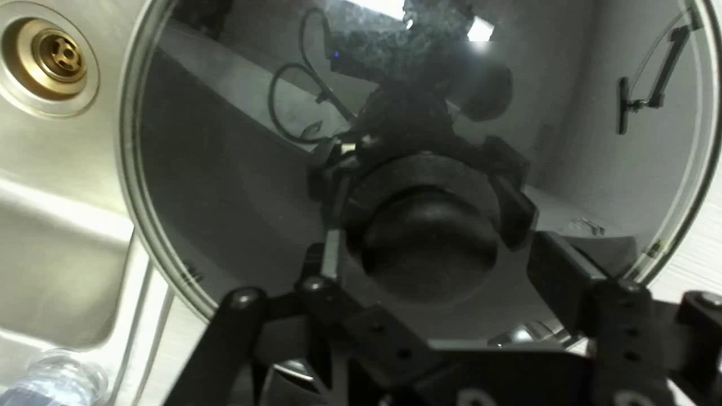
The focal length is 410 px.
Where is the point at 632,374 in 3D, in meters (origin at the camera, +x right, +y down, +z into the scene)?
(0.052, 0.033, 0.080)

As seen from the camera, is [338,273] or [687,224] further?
[687,224]

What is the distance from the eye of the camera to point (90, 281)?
0.39 m

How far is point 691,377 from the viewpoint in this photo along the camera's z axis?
115mm

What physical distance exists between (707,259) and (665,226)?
20.4cm

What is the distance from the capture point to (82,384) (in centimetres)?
36.4

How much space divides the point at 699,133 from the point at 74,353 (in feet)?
1.53

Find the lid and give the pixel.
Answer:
(226,186)

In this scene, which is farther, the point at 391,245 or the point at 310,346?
the point at 391,245

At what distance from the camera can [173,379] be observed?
0.39 meters

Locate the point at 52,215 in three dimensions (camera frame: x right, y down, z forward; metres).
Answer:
(-0.299, 0.010, 0.401)

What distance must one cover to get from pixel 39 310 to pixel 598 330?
0.45m

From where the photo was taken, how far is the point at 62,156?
0.38 metres

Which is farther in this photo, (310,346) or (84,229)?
(84,229)

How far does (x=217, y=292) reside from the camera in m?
0.19

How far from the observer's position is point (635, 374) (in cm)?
8.0

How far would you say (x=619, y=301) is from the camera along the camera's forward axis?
113 mm

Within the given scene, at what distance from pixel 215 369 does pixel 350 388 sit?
0.107 ft
